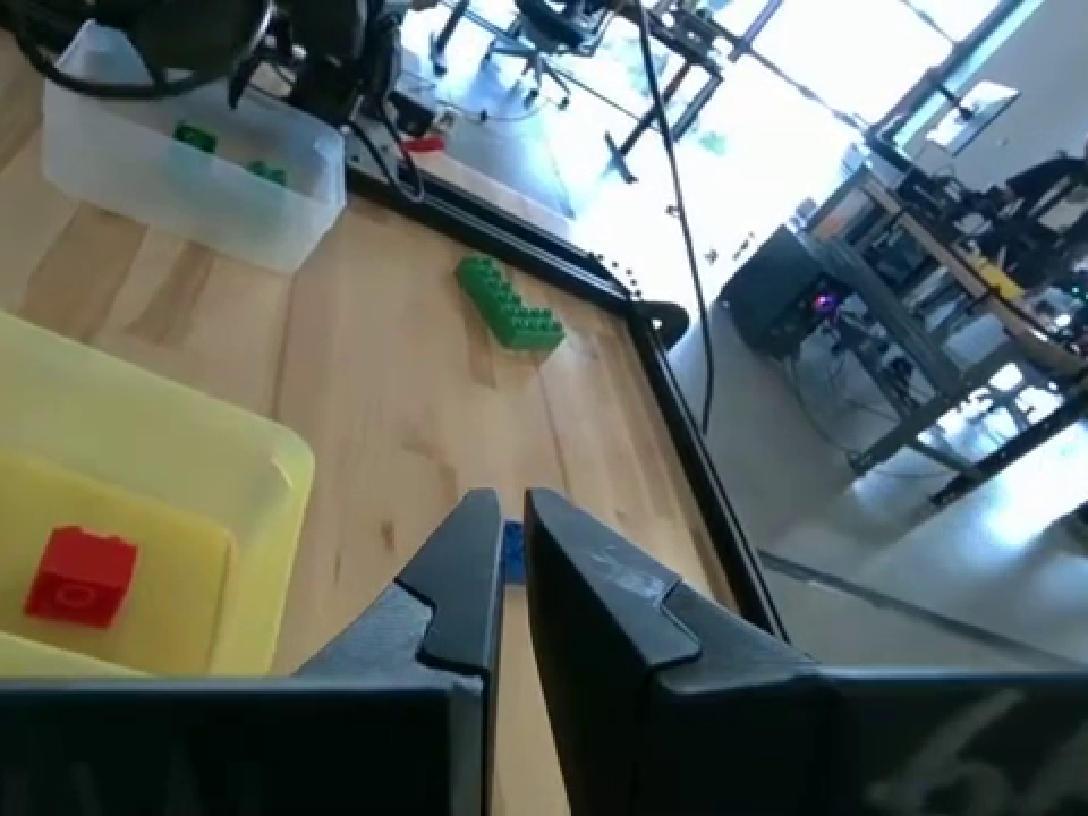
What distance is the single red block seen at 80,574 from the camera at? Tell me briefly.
The single red block seen at 80,574 sits 268 millimeters from the camera.
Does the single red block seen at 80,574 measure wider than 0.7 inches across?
yes
